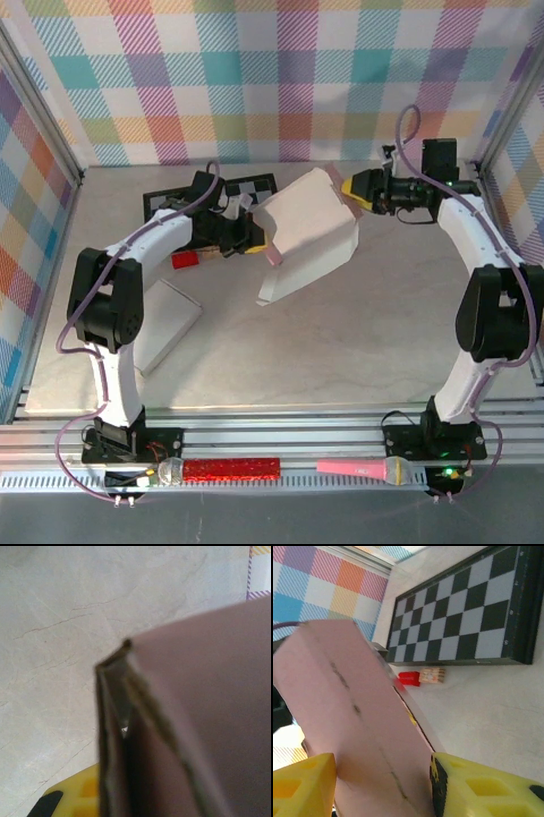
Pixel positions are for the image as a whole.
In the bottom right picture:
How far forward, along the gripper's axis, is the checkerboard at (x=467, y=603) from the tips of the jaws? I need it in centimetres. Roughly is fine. Estimated 31 centimetres.
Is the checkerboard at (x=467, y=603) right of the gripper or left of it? Right, judging by the image.
